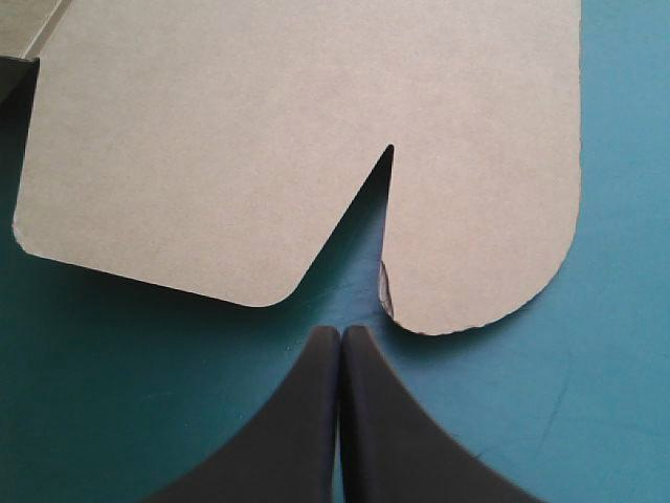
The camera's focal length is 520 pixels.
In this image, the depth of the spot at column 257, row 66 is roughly 29.4 centimetres.
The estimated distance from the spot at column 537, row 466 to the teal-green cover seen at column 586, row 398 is 3.6 centimetres.
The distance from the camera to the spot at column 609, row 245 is 25.4 centimetres.
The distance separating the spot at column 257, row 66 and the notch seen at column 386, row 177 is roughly 9.8 centimetres.
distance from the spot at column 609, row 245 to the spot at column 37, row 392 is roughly 27.9 centimetres
